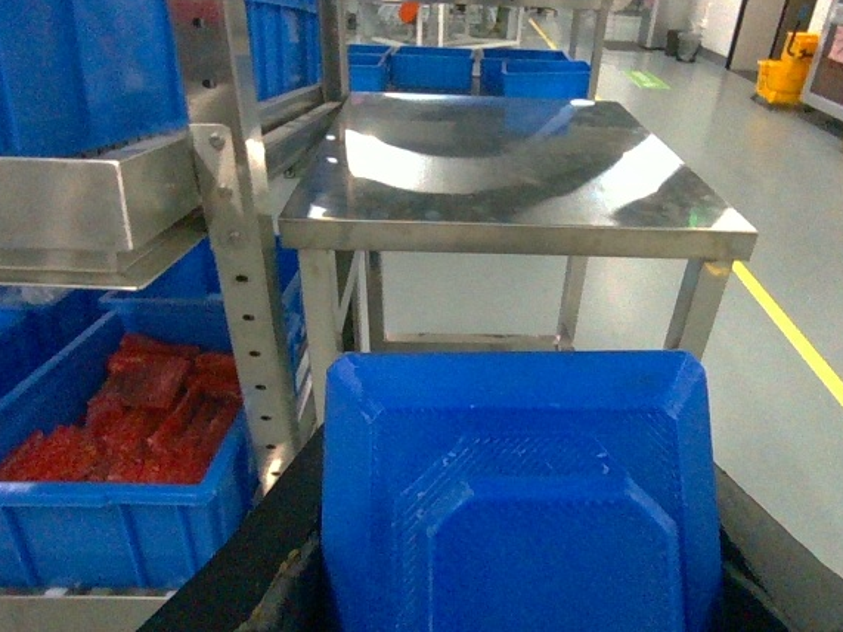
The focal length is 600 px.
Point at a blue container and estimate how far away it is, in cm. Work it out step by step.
Location: (507, 490)
Edge pixels: (324, 491), (713, 491)
Apparent span = 713 − 324 = 389 px
Actual span ≈ 4.3 cm
Distance from the camera = focal length × actual span ÷ apparent span = 600 × 4.3 ÷ 389 = 6.6 cm
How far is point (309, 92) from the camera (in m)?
1.076
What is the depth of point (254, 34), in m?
0.874
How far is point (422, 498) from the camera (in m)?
0.061
